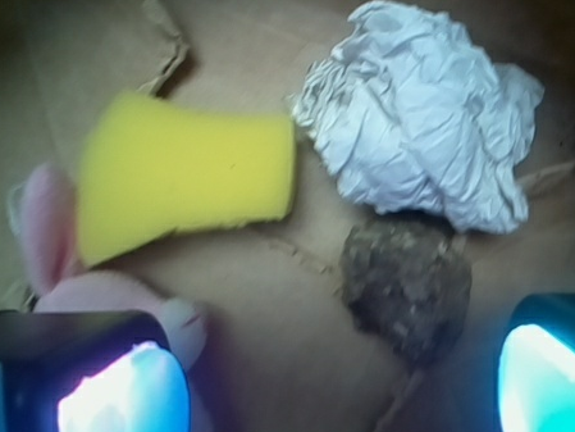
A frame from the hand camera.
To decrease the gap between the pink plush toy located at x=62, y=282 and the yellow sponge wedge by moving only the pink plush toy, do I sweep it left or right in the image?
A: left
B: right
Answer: B
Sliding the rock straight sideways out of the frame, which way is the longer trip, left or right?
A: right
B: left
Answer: B
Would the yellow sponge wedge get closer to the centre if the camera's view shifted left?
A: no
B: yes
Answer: B
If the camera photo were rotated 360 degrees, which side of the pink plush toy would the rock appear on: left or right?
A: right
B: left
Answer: A
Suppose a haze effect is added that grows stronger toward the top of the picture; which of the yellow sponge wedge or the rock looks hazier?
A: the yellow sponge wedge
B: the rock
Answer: A
